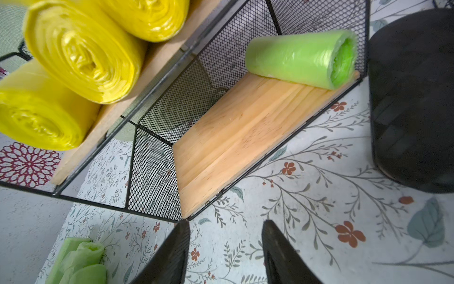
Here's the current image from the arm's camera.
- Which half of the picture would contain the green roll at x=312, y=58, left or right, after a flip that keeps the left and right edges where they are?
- Right.
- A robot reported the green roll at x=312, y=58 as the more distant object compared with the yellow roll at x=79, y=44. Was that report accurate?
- Yes.
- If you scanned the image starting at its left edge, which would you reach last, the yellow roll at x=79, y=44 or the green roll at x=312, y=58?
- The green roll.
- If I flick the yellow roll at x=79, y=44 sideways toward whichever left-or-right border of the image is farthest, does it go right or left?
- Right.
